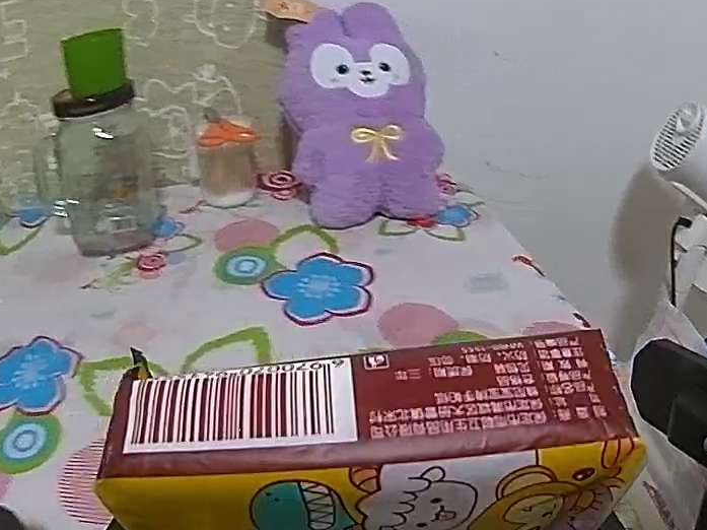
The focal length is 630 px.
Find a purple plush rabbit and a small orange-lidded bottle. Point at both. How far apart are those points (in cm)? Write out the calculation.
Purple plush rabbit: at (365, 118), depth ≈ 51.8 cm
Small orange-lidded bottle: at (226, 163), depth ≈ 55.1 cm
Difference across the image ≈ 13.0 cm
Depth difference = 55.1 − 51.8 = 3.3 cm
Distance = √(difference across the image² + depth difference²) = √(13.0² + 3.3²) = 13.4 cm
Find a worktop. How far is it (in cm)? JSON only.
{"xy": [175, 316], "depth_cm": 43.6}
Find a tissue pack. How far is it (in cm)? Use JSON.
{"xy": [373, 463], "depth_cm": 7.3}
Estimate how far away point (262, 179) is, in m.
0.628
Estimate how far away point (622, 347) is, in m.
0.965
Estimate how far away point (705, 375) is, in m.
0.107
